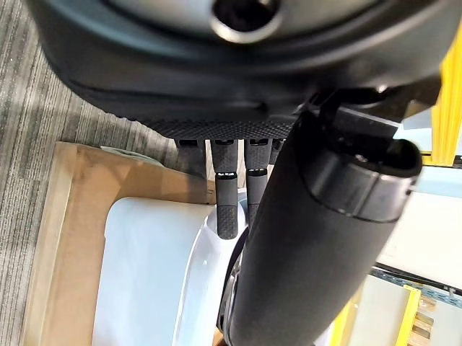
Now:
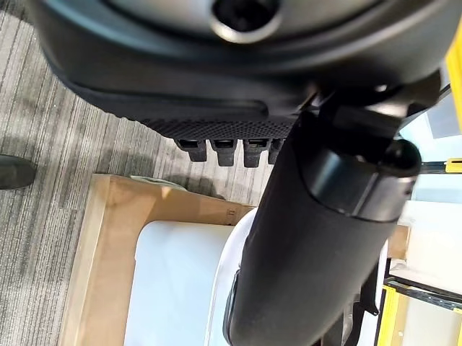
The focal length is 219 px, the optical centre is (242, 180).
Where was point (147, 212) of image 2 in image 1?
[119, 187]
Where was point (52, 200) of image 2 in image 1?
[11, 169]
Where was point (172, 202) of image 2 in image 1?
[148, 178]
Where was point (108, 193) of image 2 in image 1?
[75, 164]
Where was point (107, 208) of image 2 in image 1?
[74, 181]
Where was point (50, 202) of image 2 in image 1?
[9, 171]
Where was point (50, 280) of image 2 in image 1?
[12, 254]
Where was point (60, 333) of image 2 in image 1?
[24, 307]
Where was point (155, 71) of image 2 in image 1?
on the gripper
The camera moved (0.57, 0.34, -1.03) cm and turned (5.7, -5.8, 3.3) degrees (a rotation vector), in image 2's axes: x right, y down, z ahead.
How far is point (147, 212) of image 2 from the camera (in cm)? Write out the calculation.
Same point in image 1: (119, 187)
Lens distortion: small
With the camera's turn undone = (119, 187) rotated by (-5.7, 5.8, -3.3) degrees = (147, 214)
Parallax in y = 214 - 212 = 2 px, too small to triangulate
Estimated depth ≈ 40.5 cm
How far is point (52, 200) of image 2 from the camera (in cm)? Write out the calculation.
Same point in image 1: (11, 169)
Lens distortion: small
With the camera's turn undone = (11, 169) rotated by (-5.7, 5.8, -3.3) degrees = (53, 202)
Parallax in y = 202 - 200 = 2 px, too small to triangulate
Estimated depth ≈ 45.6 cm
